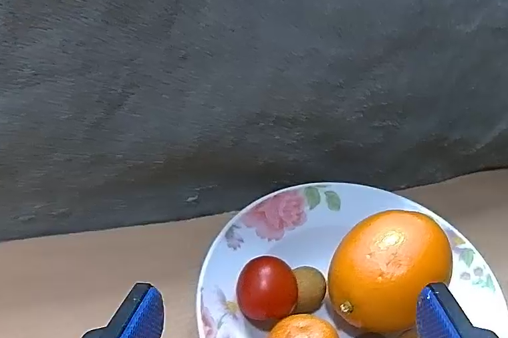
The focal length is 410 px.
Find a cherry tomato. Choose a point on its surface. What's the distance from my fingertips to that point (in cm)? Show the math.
Where the fingertips would meet: at (289, 286), depth ≈ 13.1 cm
Cherry tomato: at (266, 291), depth ≈ 19.6 cm
Forward = object depth − fingertip depth = 19.6 − 13.1 = 6.5 cm
Right of the fingertips ≈ -1.1 cm
Down from the fingertips ≈ 2.0 cm
Distance = √(forward² + right² + down²) = √(6.5² + (-1.1)² + 2.0²) = 6.9 cm
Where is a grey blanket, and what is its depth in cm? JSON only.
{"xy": [69, 56], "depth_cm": 16.4}
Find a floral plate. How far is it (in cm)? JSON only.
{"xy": [299, 225], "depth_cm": 25.7}
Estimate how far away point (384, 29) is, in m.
0.22
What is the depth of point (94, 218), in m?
0.24
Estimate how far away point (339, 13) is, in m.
0.21
